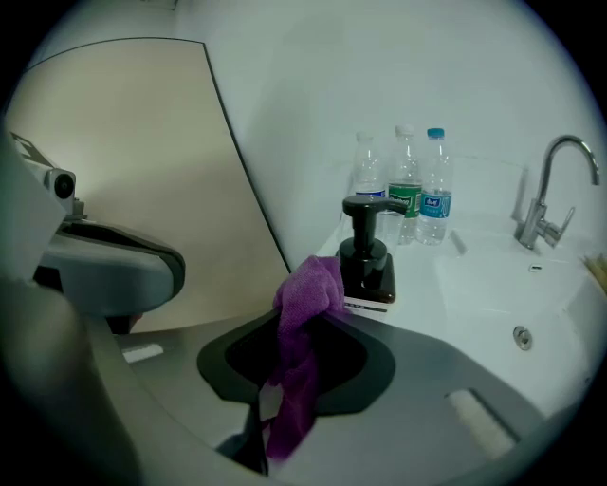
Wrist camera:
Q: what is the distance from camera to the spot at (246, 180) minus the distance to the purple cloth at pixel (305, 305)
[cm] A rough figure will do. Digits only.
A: 42
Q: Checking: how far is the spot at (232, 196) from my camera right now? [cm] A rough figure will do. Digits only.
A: 47
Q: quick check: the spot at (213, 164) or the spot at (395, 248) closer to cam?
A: spot at (395, 248)
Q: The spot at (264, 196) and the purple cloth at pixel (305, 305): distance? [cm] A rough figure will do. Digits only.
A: 52
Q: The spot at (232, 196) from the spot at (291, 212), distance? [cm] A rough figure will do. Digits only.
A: 22
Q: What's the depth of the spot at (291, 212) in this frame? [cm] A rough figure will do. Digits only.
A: 51
